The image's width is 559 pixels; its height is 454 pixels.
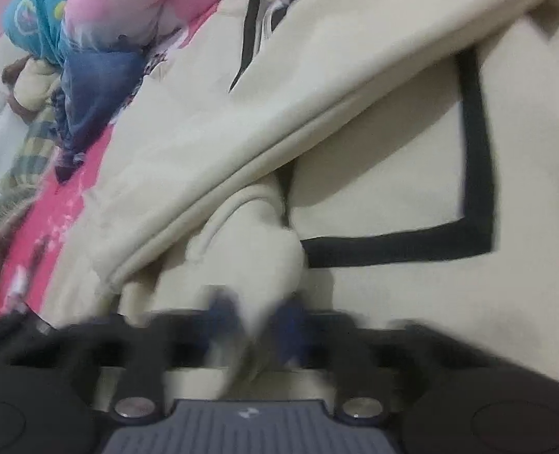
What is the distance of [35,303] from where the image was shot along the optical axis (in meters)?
0.492

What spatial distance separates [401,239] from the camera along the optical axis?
15.9 centimetres

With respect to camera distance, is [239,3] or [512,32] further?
[239,3]

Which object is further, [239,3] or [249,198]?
[239,3]

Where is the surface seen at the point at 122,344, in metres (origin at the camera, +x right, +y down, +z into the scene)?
(-0.034, 0.027, 0.078)

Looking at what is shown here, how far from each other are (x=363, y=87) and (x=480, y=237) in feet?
0.318

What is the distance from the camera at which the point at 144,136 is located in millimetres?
443

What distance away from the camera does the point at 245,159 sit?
7.39 inches

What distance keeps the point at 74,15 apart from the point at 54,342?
0.796m

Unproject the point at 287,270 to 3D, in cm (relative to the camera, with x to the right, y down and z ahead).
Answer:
(0.3, 1.7, 14.8)

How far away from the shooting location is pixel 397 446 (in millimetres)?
51

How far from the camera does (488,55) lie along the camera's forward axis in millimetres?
160

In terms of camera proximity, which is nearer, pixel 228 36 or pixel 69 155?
pixel 228 36

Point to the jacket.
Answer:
(372, 104)

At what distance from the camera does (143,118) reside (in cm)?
47.3

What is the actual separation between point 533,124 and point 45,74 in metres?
1.297

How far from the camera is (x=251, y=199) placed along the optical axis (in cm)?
19.2

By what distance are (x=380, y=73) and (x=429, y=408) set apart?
0.542 feet
